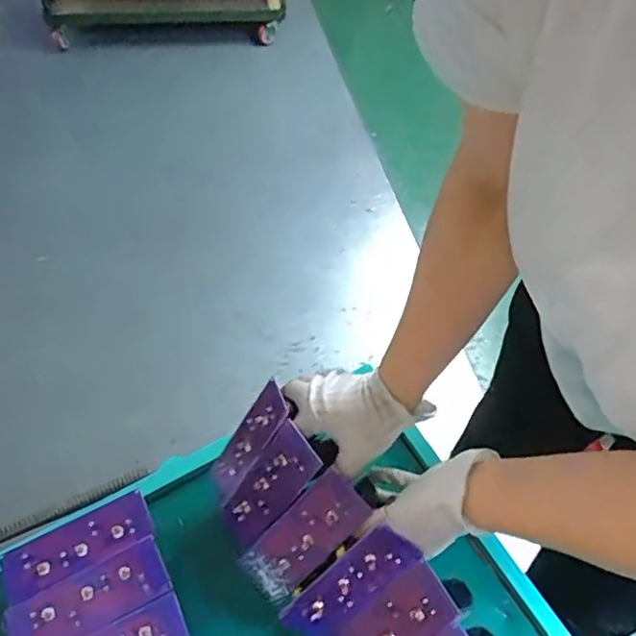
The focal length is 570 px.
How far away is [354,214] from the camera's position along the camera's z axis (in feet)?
5.654

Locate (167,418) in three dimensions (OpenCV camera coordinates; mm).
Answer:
(-361, 241, 1376)

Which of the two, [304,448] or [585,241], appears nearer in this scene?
[585,241]

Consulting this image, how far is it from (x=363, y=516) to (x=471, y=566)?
17.2 centimetres

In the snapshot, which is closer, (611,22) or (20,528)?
(611,22)

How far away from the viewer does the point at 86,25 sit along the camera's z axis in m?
2.124

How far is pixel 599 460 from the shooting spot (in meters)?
0.419

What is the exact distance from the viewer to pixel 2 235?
5.165ft

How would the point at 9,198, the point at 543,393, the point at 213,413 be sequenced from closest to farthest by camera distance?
the point at 543,393 < the point at 213,413 < the point at 9,198

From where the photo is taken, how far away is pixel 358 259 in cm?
160.5

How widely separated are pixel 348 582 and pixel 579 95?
43.0 centimetres

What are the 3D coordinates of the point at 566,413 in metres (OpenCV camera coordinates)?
(0.332, 0.128, 0.766)

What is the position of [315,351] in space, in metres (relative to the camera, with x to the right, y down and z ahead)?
(-0.006, 0.083, 1.440)

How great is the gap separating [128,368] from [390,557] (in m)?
1.097

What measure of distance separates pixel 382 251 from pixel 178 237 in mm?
753

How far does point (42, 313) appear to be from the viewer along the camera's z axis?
4.923ft

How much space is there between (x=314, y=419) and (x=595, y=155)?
1.143 ft

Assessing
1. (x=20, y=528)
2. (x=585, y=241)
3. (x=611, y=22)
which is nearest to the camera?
(x=611, y=22)

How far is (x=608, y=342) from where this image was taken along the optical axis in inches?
11.54

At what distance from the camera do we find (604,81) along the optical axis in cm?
23.5

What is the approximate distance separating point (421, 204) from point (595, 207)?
1532 millimetres

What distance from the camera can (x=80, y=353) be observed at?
1.448 meters

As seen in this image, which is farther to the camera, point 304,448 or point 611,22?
point 304,448
